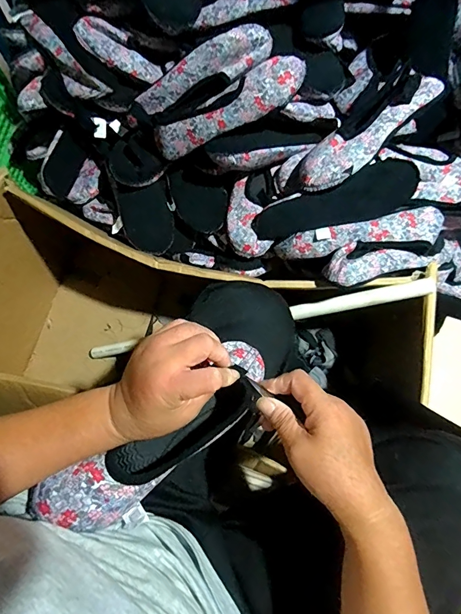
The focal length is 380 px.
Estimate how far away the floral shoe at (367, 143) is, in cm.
60.0
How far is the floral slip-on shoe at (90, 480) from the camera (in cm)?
37.2
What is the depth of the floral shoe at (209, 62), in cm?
60.9
